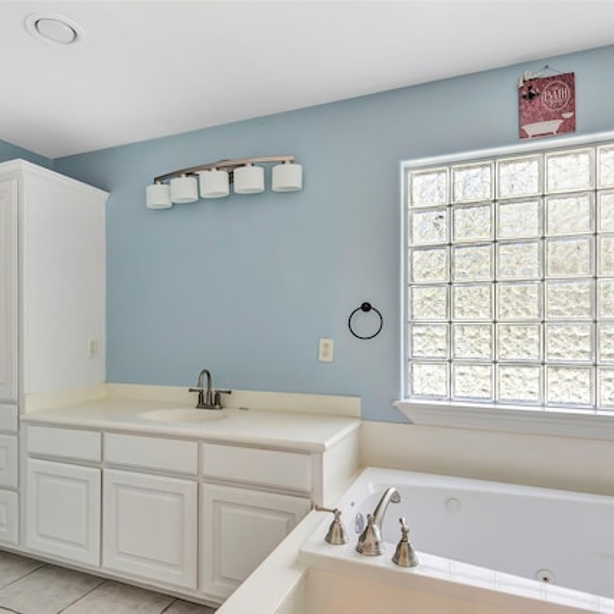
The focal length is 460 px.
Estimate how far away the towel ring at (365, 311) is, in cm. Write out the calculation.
Opposite edges: (365, 301), (365, 340)
True span: about 19.0 cm
Span in the image = 340 - 301 = 39 px
Depth = focal length * true span / span in the image = 460 * 19.0 / 39 = 224.1 cm
